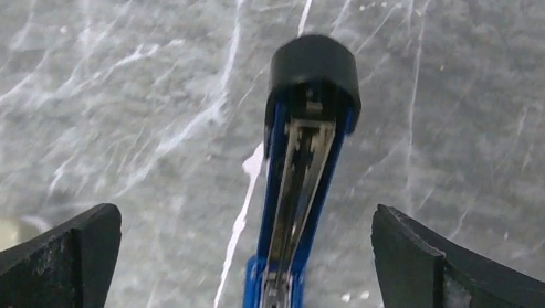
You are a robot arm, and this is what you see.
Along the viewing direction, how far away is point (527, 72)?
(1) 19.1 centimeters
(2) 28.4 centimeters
2
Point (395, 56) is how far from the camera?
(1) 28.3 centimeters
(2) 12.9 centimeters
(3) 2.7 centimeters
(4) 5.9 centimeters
1
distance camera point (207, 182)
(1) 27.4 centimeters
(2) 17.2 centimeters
1
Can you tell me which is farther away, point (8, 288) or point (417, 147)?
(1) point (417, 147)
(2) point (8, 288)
1
